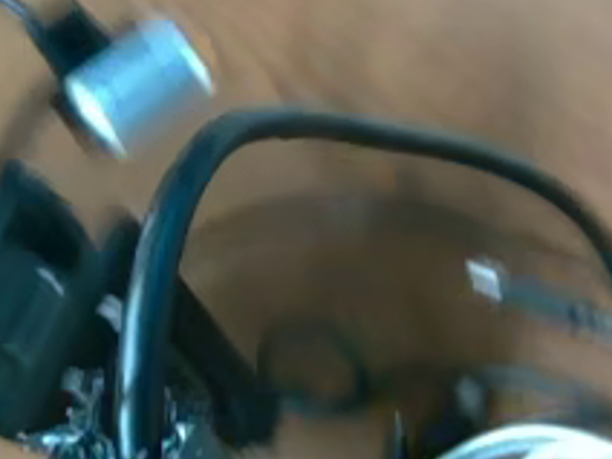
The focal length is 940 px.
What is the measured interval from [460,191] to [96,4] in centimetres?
31.7

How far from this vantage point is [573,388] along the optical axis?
34.8 cm

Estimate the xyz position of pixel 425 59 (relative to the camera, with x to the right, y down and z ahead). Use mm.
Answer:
(56, -84, 473)

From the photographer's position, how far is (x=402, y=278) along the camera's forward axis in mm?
398

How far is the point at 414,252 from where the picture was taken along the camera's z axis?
40.5 cm

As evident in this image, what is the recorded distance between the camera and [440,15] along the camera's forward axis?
0.490 metres

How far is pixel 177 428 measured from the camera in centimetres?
9.0

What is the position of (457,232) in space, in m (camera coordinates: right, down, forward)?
(0.059, 0.000, 0.404)

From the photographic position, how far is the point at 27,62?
1.971 feet

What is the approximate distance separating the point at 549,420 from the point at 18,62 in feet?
1.369

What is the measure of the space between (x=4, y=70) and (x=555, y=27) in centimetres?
34.9

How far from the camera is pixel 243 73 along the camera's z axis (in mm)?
515

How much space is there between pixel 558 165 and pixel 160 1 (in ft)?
0.952

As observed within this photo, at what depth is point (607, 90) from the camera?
1.393 ft

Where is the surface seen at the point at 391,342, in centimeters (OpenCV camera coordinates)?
(3.1, 4.3, 38.0)

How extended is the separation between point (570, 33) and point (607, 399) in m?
0.185

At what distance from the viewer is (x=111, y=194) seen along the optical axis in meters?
0.489
